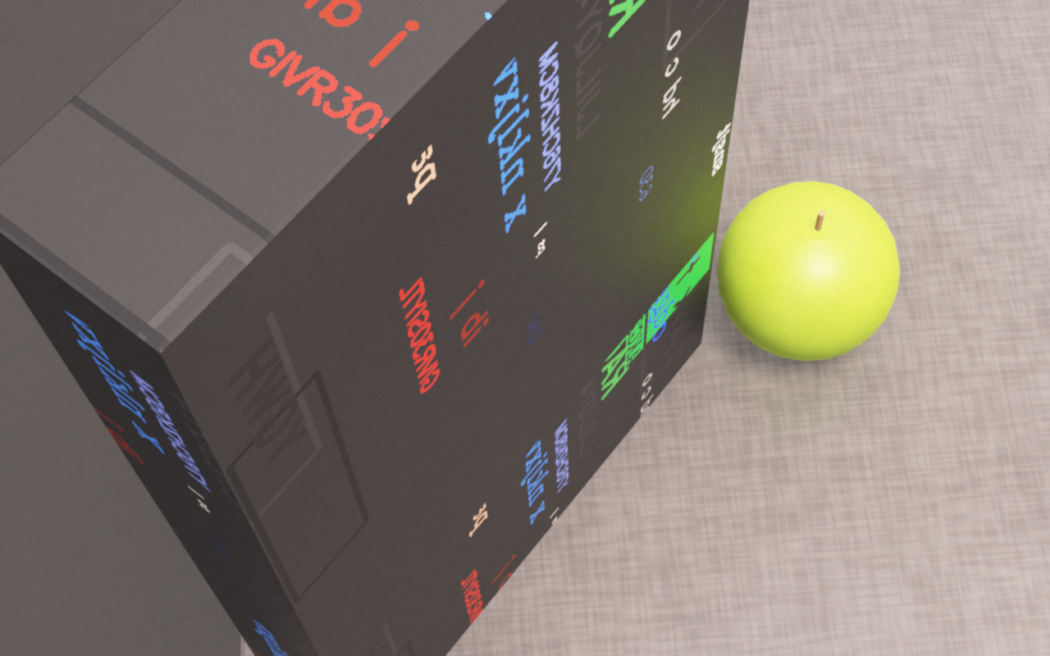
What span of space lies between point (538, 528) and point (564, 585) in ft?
0.08

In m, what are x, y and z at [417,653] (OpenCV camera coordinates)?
(-0.035, 0.107, 0.523)

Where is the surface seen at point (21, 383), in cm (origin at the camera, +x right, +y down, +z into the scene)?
(-44.1, 4.9, 139.4)

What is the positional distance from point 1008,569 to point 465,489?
21.6 centimetres

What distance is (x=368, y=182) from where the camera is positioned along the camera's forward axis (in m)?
0.30

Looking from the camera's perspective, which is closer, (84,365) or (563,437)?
(84,365)

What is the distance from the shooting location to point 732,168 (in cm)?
64.5

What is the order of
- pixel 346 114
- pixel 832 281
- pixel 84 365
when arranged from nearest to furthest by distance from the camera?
pixel 346 114 < pixel 84 365 < pixel 832 281

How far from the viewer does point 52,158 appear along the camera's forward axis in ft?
0.97

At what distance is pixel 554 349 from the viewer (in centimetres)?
46.0

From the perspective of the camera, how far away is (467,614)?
54.8 cm

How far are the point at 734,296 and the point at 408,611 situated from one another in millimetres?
172

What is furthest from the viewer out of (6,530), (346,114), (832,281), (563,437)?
(6,530)

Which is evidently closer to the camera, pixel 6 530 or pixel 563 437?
pixel 563 437

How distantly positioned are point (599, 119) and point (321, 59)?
0.10 metres

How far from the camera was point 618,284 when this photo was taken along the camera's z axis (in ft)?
1.56

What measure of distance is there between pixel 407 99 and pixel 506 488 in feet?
0.73

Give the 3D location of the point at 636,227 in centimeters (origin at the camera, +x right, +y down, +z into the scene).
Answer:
(3.2, -2.9, 46.0)

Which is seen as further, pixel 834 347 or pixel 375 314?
pixel 834 347

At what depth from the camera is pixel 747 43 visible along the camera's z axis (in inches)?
26.55

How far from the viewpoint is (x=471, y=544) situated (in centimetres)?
50.2

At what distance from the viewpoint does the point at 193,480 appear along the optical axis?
35.5 cm

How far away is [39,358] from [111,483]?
0.469 ft
